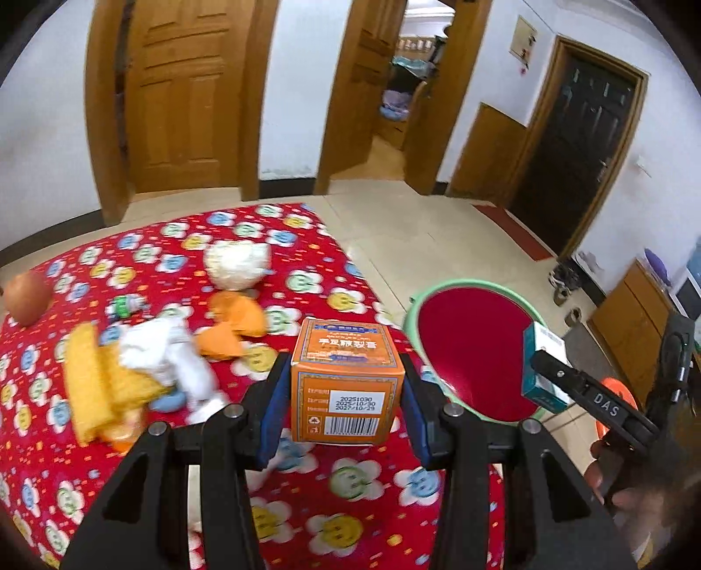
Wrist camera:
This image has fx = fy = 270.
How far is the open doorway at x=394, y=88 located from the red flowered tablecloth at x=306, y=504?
435.6cm
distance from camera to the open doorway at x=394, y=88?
309.9cm
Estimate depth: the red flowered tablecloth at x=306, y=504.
14.2cm
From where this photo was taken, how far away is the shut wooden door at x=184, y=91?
99.6cm
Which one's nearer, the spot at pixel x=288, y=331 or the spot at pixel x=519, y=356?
the spot at pixel x=288, y=331
